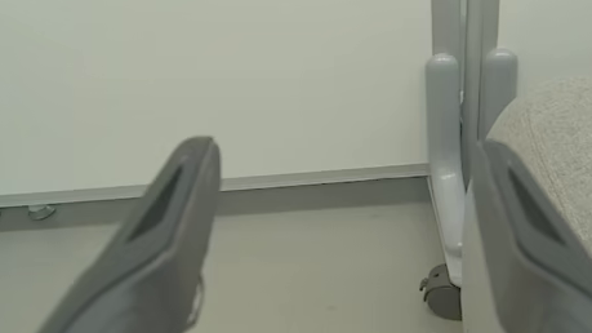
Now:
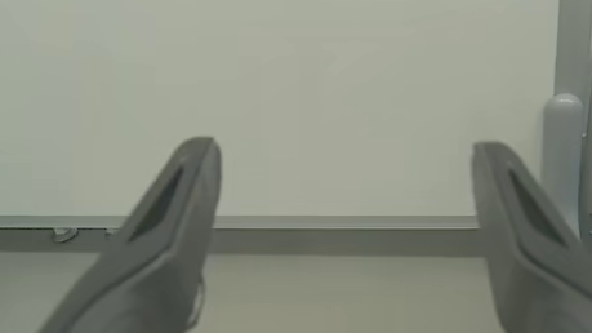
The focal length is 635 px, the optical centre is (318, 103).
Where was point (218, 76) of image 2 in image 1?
[129, 53]
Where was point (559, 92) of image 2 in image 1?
[436, 52]
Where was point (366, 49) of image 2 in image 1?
[265, 21]
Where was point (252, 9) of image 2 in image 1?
out of view
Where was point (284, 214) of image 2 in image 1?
hidden
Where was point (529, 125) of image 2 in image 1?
[412, 83]
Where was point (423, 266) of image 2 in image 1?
[330, 216]
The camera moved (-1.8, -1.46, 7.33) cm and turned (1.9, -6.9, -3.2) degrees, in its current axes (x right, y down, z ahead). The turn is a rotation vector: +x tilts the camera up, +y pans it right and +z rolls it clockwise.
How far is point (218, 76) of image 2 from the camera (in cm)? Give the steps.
Same point in image 1: (129, 53)
Lens distortion: small
Corrected for the turn = (129, 53) rotated by (-1.9, 6.9, 3.2) degrees = (212, 67)
Disparity in y = 67 - 76 = -9 px, too small to triangulate
Estimated depth ≈ 71.9 cm
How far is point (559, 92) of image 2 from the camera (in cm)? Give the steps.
Same point in image 1: (436, 52)
Lens distortion: small
Corrected for the turn = (436, 52) rotated by (-1.9, 6.9, 3.2) degrees = (519, 81)
Disparity in x = 519 - 559 = -40 px
Pixels from centre = 519 - 318 = 201 px
Depth = (focal length · move right - pixels from centre · move ahead) / disparity = (635 · (-1.8) - 201 · 7.33) / (-40) = (-1143 - 1473.33) / (-40) = -2616.33 / (-40) = 65.4 cm
